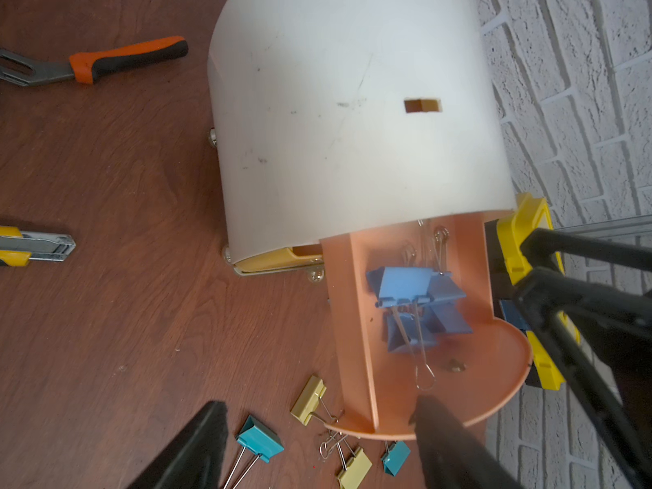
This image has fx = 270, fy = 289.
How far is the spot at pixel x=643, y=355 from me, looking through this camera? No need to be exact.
5 inches
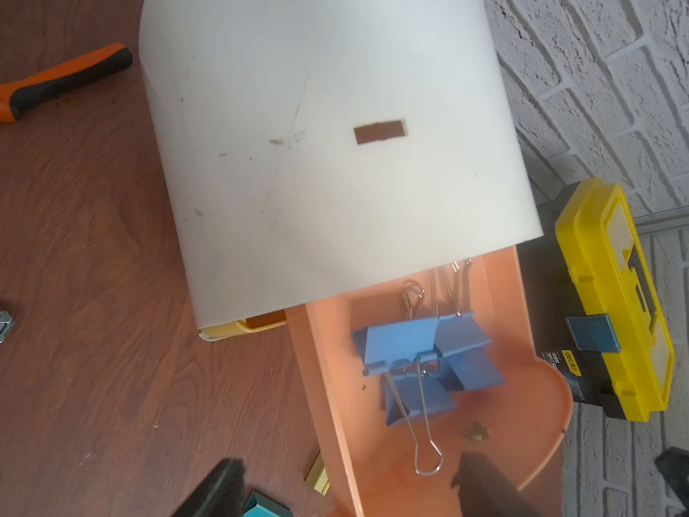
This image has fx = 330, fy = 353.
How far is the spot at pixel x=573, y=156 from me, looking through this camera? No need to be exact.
24 inches
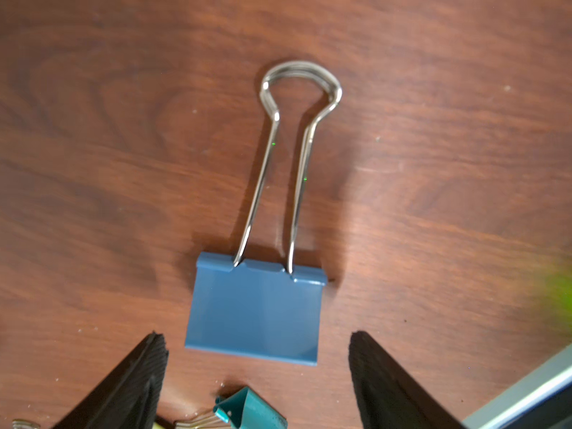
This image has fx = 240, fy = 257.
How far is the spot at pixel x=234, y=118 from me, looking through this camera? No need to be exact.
3 inches
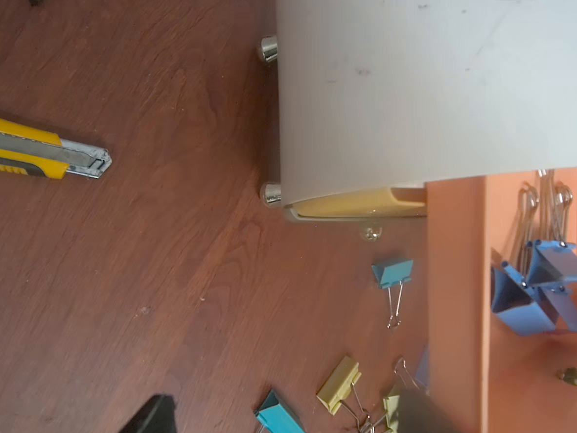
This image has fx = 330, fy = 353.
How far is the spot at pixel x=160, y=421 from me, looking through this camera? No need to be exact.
3 inches
